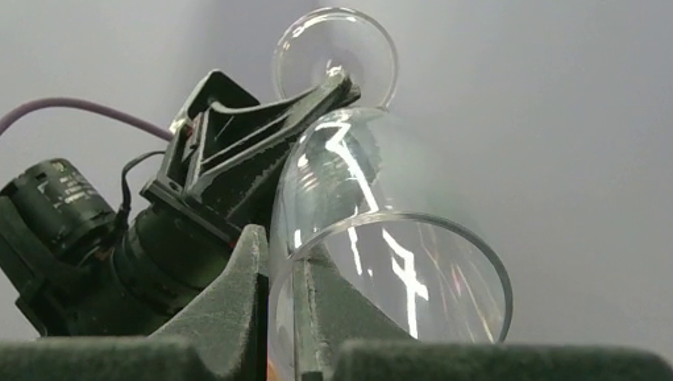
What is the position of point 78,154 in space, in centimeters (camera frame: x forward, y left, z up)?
(81.9, 38.4, 5.3)

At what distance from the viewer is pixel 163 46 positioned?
35.35 inches

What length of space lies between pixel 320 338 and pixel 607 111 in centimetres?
68.1

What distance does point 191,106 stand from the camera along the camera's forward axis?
348 millimetres

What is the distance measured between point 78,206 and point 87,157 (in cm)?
57.4

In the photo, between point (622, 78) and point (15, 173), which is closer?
point (622, 78)

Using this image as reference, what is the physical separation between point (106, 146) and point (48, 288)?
1.918ft

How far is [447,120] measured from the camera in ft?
2.881

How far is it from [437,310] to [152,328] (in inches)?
7.26

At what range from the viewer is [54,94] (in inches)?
31.94

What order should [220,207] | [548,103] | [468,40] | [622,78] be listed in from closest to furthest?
[220,207], [622,78], [548,103], [468,40]

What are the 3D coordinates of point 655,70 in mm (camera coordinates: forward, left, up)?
(619, -331, 125)

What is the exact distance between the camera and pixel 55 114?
0.807 metres

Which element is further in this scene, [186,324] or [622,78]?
[622,78]

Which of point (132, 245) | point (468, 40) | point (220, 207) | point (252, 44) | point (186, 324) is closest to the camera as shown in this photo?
point (186, 324)

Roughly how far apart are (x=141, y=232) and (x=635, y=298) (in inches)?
25.34

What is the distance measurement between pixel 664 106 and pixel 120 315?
585 millimetres

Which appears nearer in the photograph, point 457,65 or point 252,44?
point 457,65

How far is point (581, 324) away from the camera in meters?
0.797

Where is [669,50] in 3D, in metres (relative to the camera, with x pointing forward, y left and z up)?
(0.602, -0.337, 0.142)

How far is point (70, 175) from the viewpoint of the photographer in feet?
1.030

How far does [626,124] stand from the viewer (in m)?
0.663

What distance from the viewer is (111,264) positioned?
0.294 m
